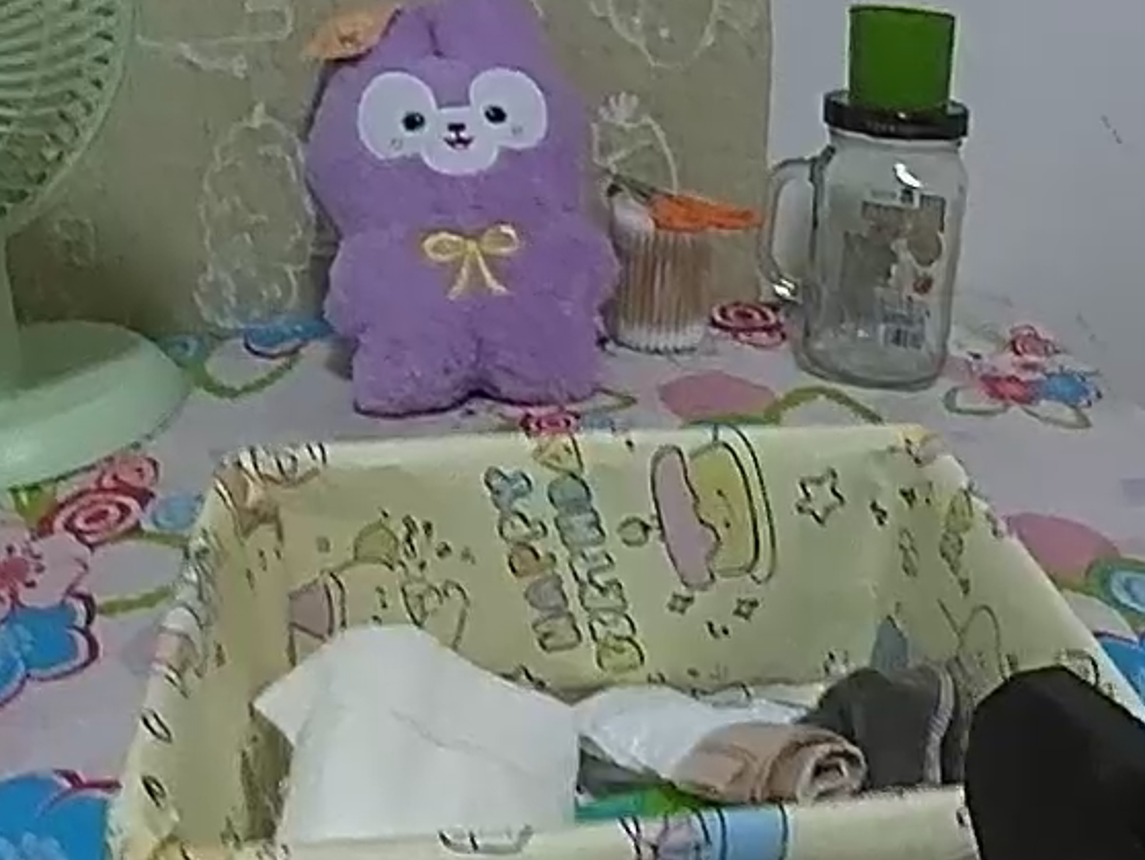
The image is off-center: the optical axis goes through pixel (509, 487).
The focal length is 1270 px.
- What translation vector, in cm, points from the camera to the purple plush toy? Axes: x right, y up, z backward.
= (-2.4, 12.7, -55.9)
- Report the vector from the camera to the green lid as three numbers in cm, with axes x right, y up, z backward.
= (17.1, 23.3, -53.4)
